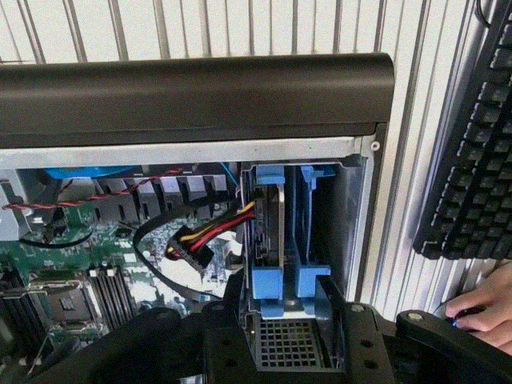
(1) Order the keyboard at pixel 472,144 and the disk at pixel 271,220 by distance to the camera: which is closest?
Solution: The disk
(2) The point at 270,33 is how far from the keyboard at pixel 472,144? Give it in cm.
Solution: 22.7 cm
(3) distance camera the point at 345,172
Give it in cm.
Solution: 21.8 cm
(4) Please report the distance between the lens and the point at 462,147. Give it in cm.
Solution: 31.9 cm
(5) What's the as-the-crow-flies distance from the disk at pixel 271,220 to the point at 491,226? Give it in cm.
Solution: 30.2 cm
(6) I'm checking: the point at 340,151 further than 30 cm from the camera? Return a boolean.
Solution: False
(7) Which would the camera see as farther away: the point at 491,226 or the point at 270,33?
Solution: The point at 491,226
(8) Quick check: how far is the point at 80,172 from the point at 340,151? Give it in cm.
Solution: 14.4 cm
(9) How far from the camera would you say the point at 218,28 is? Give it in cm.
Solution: 29.3 cm
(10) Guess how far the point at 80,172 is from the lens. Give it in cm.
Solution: 17.6 cm
